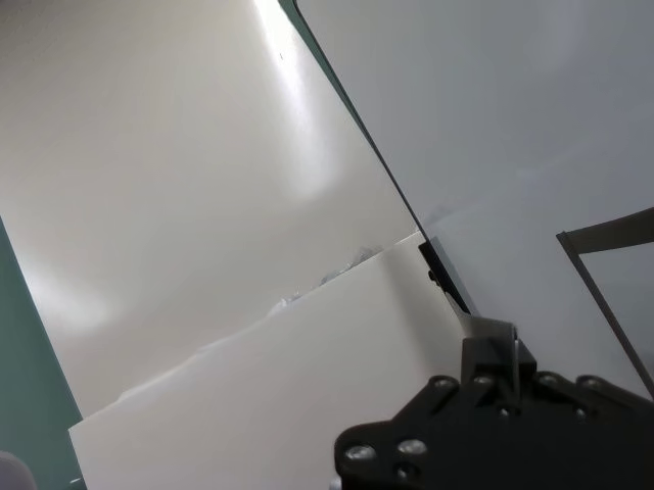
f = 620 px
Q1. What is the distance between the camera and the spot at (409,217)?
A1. The distance from the camera to the spot at (409,217) comes out to 137.4 cm.

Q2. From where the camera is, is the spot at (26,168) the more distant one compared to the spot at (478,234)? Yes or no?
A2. Yes.

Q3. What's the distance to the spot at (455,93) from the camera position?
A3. Relative to the camera, the spot at (455,93) sits at a depth of 48.7 cm.

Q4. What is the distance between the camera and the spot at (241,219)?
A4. Along the camera's viewing axis, the spot at (241,219) is 142.7 cm out.

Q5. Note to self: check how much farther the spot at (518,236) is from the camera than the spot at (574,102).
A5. Along the optical axis, the spot at (518,236) is offset behind the spot at (574,102) by 19.5 cm.

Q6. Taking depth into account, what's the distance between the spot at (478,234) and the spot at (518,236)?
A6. distance from the spot at (478,234) to the spot at (518,236) is roughly 12.4 cm

